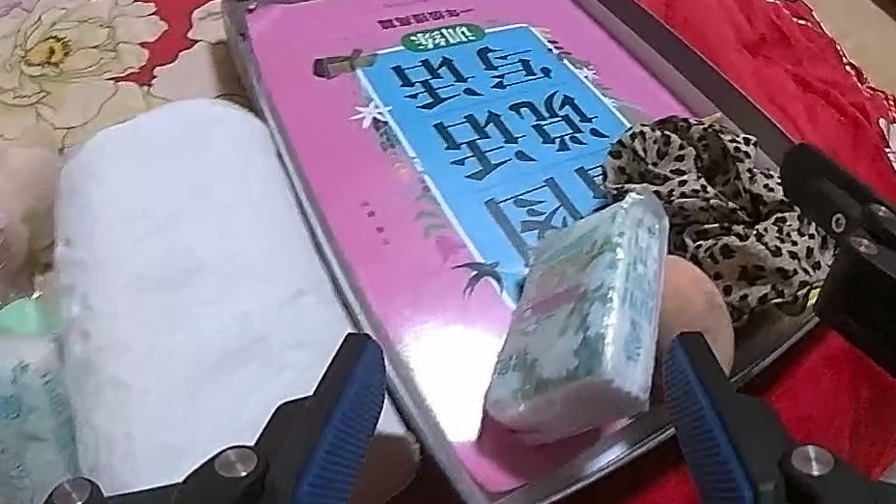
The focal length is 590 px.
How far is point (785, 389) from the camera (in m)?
0.209
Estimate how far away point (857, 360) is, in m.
0.229
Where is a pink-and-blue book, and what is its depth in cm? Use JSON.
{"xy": [459, 116], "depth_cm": 28.3}
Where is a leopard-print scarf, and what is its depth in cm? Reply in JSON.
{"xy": [719, 193], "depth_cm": 23.6}
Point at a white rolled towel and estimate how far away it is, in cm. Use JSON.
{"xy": [179, 261], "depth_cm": 12.9}
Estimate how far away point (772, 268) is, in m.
0.197
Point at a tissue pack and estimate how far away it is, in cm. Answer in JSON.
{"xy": [584, 319], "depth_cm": 16.1}
